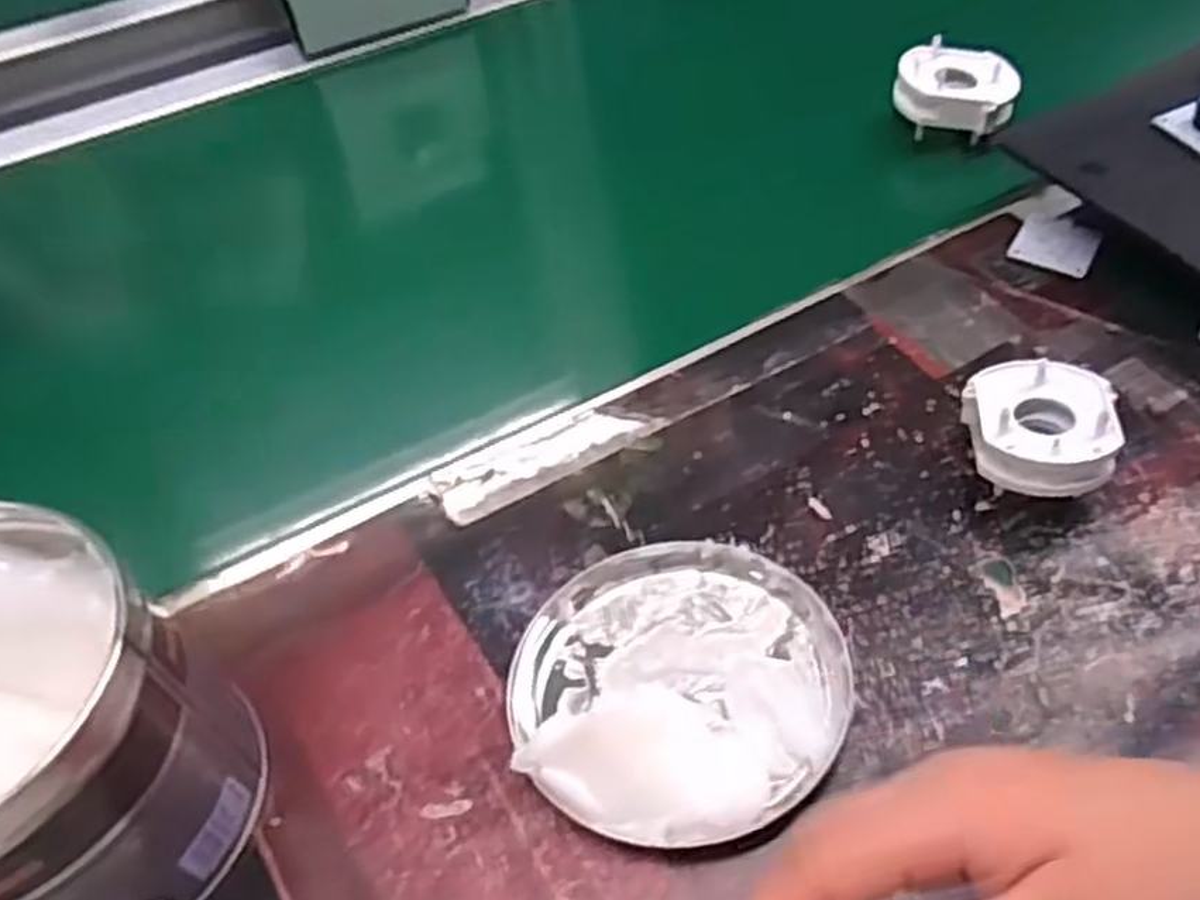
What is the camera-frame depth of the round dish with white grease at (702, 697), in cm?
38.1
